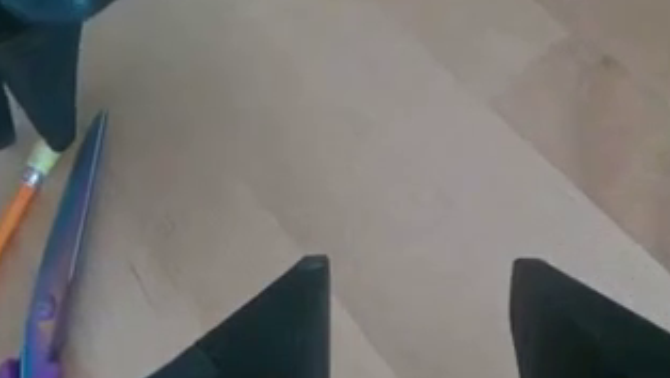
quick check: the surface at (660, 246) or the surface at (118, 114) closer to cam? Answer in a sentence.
For the surface at (660, 246) versus the surface at (118, 114), closer to the camera is the surface at (660, 246).
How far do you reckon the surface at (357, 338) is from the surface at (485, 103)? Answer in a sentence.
The distance from the surface at (357, 338) to the surface at (485, 103) is 0.104 m.
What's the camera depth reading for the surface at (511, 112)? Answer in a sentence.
From the viewpoint of this photo, the surface at (511, 112) is 0.268 m away.
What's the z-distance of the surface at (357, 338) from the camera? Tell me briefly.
The depth of the surface at (357, 338) is 0.249 m.
